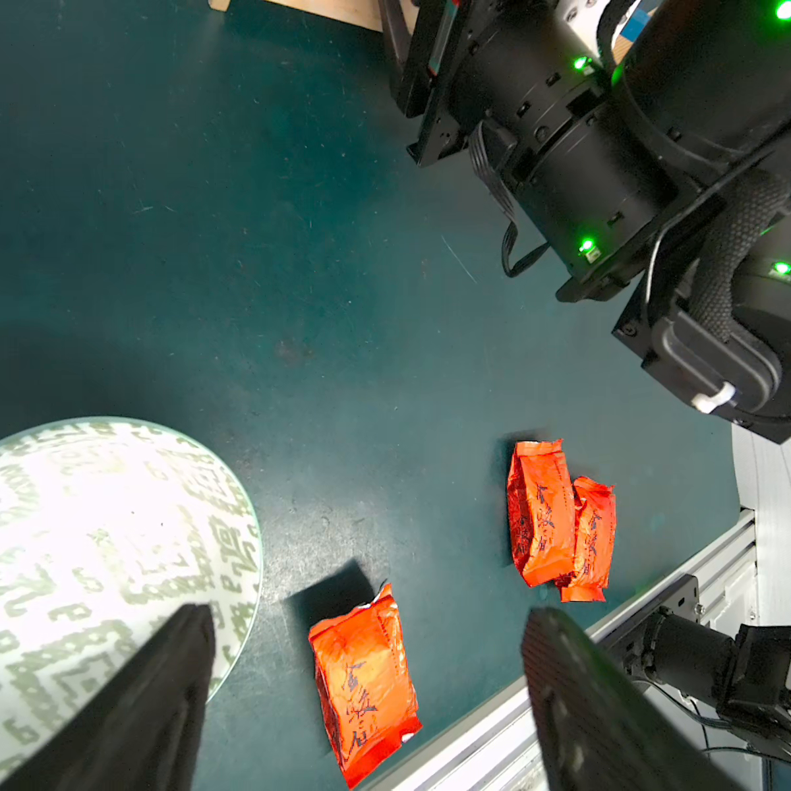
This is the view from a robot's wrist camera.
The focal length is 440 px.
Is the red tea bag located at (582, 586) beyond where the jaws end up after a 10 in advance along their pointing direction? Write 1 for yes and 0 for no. 0
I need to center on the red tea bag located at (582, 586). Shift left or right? right
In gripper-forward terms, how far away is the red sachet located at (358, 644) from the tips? 3.7 in
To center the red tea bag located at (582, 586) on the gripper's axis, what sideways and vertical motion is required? 6.8 in to the right and 8.5 in down
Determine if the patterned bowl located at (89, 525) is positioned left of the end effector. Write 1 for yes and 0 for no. 1
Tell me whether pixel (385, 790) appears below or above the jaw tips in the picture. below
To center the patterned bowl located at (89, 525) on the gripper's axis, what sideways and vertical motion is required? 4.7 in to the left and 1.8 in down
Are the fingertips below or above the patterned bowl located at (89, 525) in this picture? below
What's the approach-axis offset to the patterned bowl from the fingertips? 3.1 in
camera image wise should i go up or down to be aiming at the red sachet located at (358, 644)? down
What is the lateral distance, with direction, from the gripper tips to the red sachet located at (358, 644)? 0.3 in to the left
